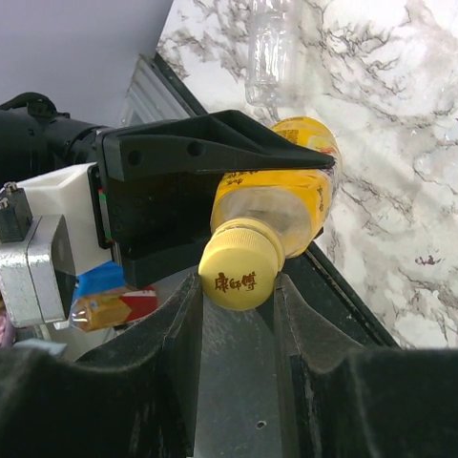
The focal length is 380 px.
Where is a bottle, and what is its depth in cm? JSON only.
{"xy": [268, 212], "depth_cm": 18.3}
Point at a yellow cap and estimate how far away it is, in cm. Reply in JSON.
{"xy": [242, 258], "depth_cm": 13.4}
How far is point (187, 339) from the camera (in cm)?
9.6
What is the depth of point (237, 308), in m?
0.140
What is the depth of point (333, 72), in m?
0.436
